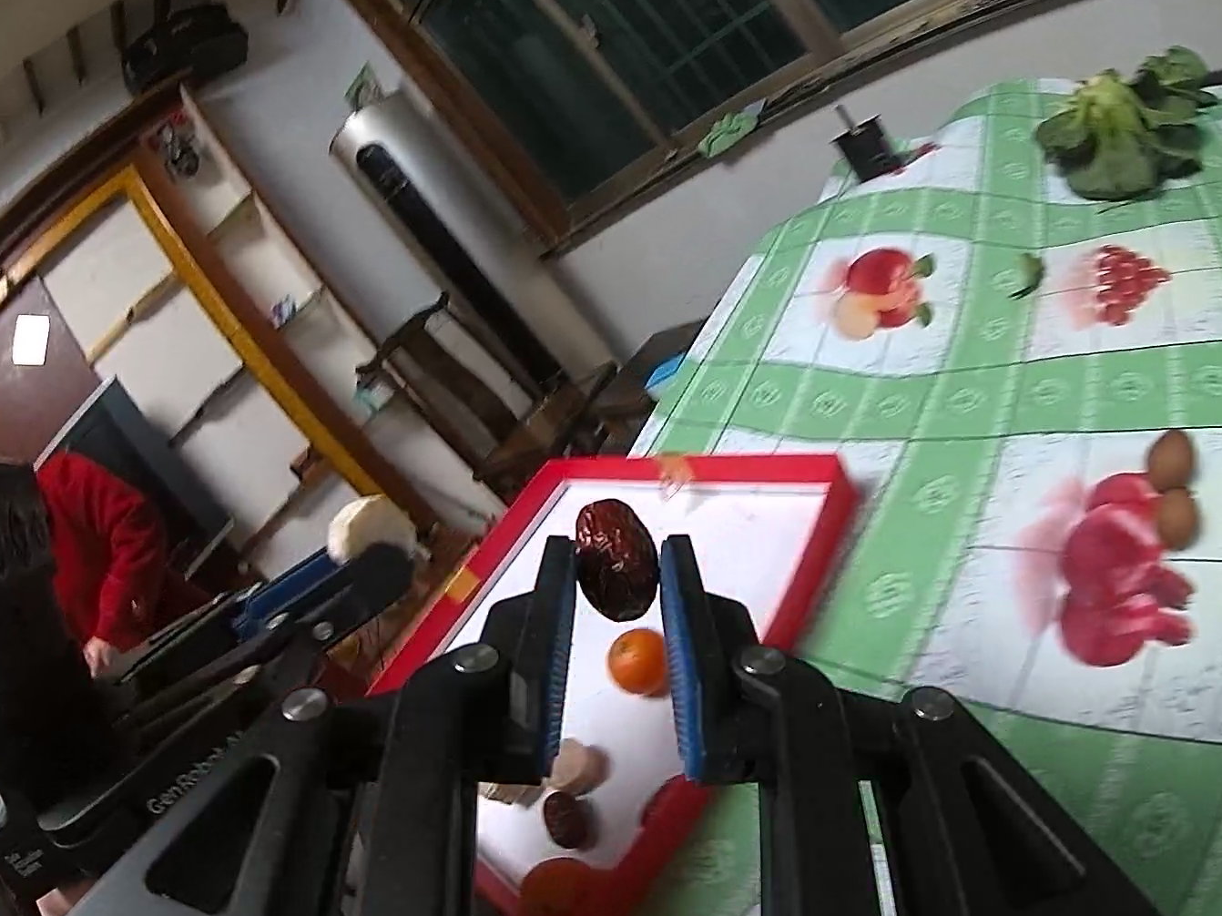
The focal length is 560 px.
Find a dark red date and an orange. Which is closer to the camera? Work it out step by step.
Dark red date: at (616, 554), depth ~ 12.5 cm
Orange: at (636, 657), depth ~ 23.5 cm
Comparison: 12.5 < 23.5
Closer: dark red date
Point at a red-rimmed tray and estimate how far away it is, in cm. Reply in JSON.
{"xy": [768, 522], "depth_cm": 29.3}
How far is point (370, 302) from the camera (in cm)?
190.9
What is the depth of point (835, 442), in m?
0.32
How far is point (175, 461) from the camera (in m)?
1.45
